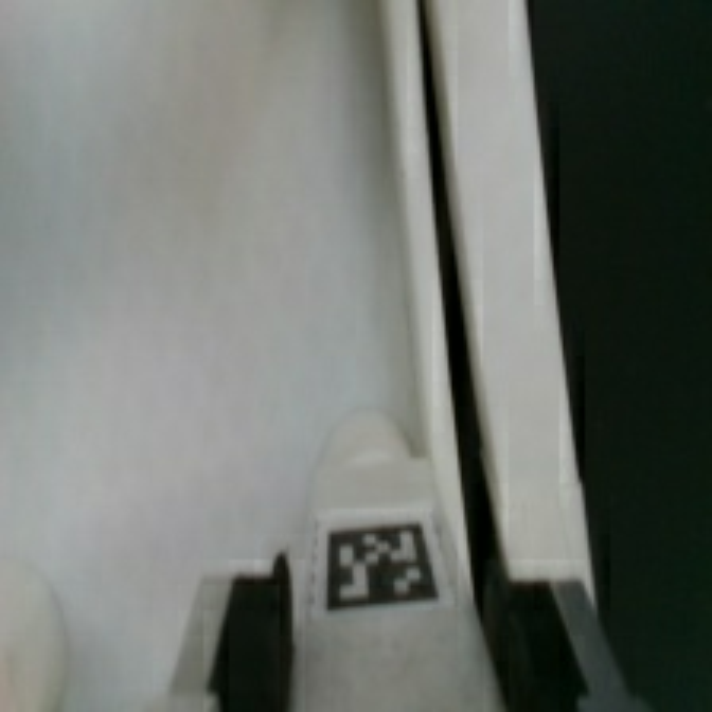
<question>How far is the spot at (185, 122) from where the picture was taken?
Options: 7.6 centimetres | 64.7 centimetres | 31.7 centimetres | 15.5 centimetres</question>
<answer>15.5 centimetres</answer>
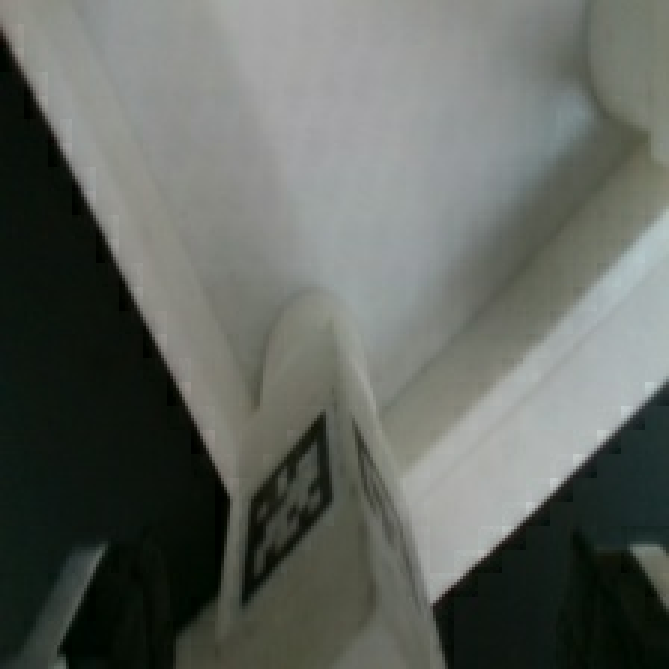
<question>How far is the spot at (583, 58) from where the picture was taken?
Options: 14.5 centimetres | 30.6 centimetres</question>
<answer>14.5 centimetres</answer>
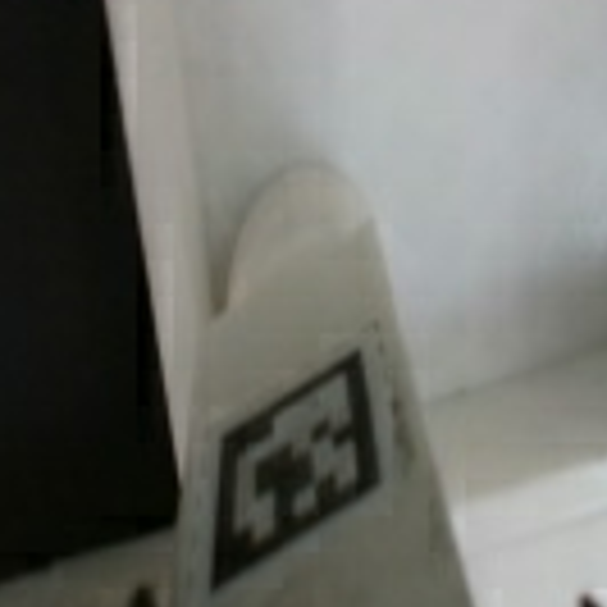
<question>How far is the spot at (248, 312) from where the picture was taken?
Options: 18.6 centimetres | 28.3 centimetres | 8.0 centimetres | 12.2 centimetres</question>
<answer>12.2 centimetres</answer>
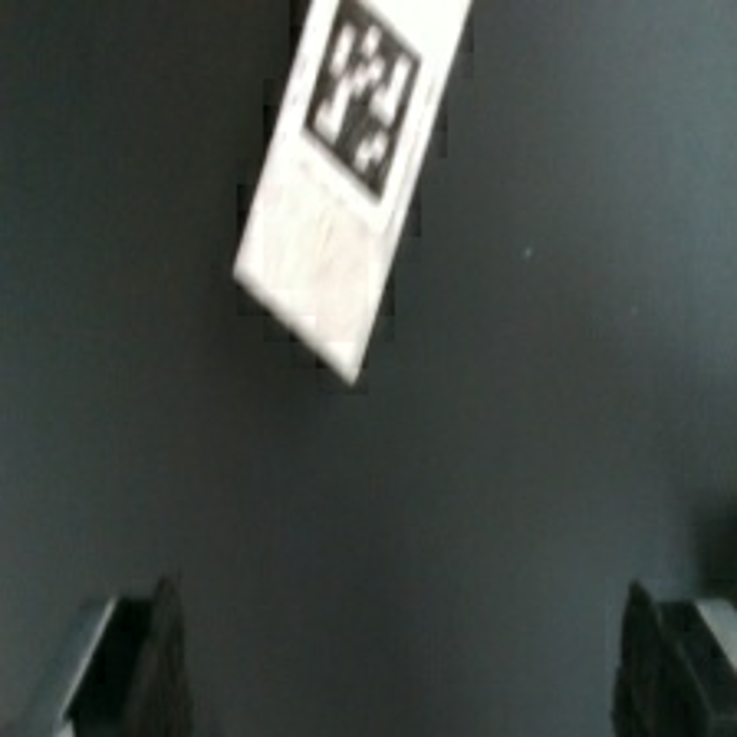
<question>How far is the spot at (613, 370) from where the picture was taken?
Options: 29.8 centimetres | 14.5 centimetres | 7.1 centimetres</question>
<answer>14.5 centimetres</answer>
